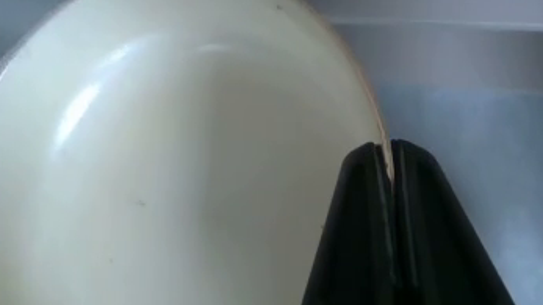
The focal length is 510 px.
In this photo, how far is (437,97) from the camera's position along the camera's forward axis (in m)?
0.797

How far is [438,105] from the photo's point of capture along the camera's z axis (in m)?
0.782

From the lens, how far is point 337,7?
20.96 inches

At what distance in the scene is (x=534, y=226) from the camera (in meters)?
0.778

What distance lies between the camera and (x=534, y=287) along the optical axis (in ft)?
2.550

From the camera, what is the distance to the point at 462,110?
2.563 ft

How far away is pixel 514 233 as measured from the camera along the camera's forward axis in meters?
0.791
